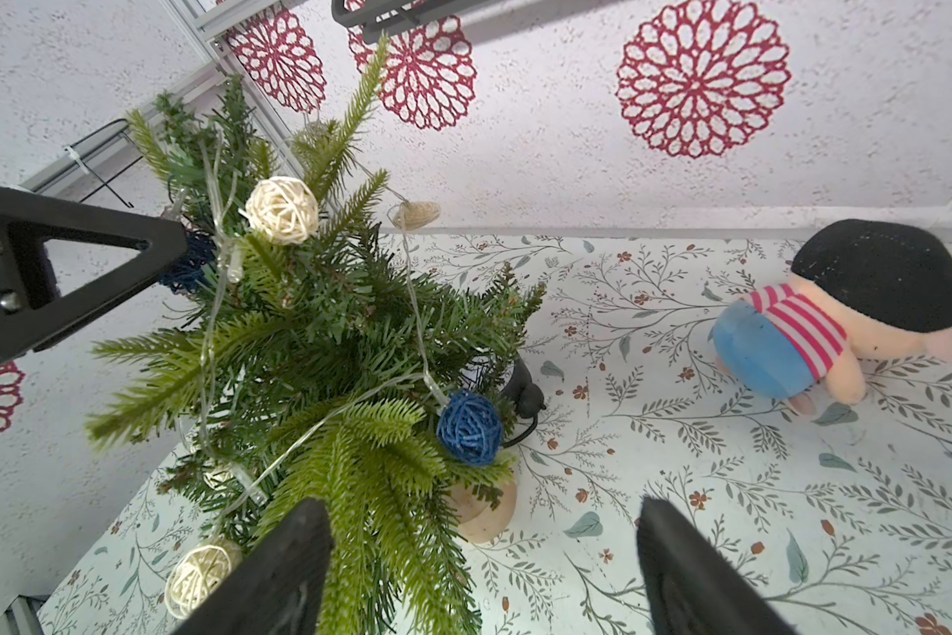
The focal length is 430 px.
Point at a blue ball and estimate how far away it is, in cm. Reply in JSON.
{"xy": [469, 426], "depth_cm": 19.5}
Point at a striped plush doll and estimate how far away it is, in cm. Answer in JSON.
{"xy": [873, 297], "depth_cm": 32.8}
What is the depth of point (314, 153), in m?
0.30
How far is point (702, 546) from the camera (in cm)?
7.7
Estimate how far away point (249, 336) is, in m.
0.21
